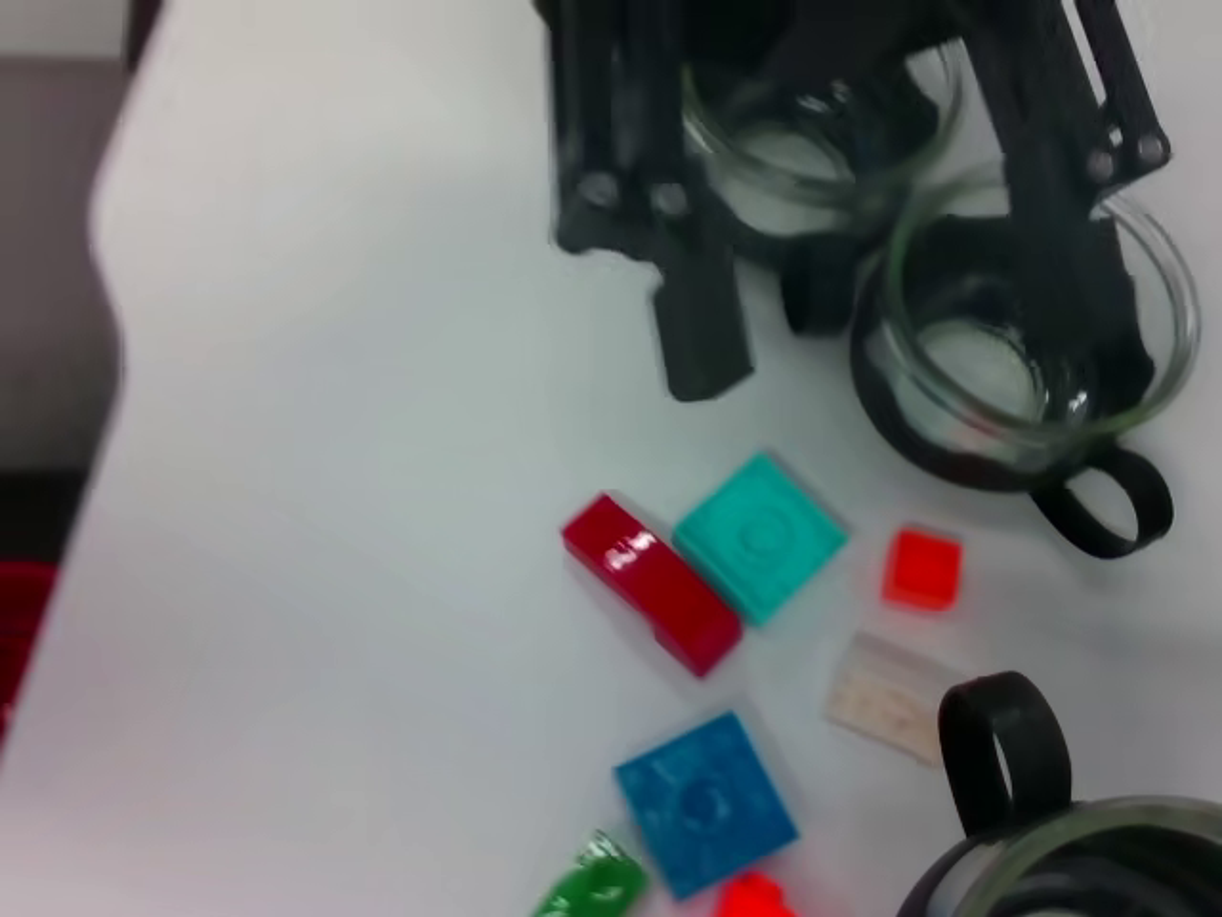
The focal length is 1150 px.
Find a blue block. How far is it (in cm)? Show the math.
Location: (707, 807)
Opposite edges: (644, 836), (766, 775)
Size in pixels = sqrt((766 - 644)^2 + (836 - 775)^2) = 136 px
Physical size ≈ 3.1 cm
Depth = focal length * physical size / size in pixels = 1150 * 3.1 / 136 = 26.2 cm
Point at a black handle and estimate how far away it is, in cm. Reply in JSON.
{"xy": [1138, 478], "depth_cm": 27.1}
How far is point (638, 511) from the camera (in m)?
0.30
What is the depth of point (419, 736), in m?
0.27
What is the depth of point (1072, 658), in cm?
28.9
